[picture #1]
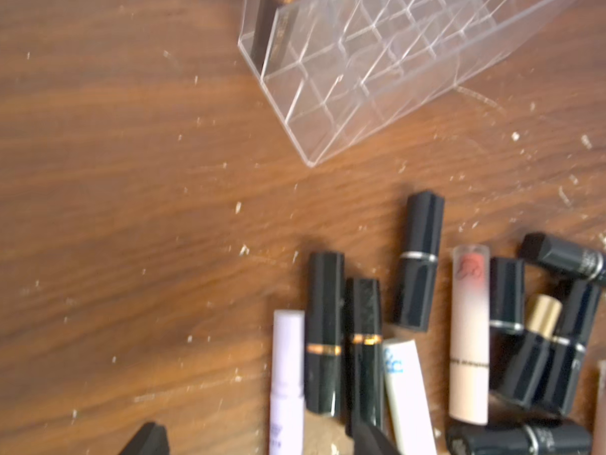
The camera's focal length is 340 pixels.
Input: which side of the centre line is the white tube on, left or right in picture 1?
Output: Right.
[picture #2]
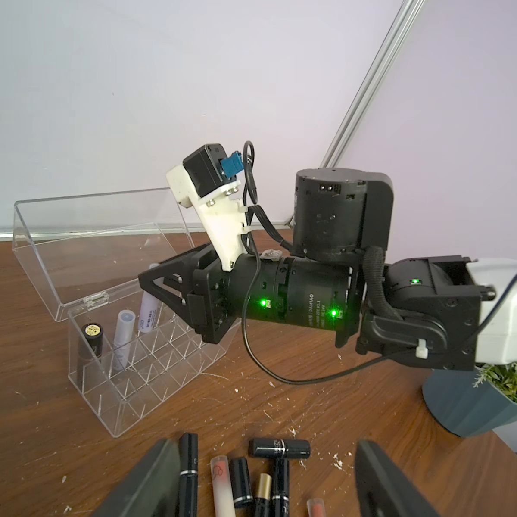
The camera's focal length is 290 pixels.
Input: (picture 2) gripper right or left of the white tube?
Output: Right.
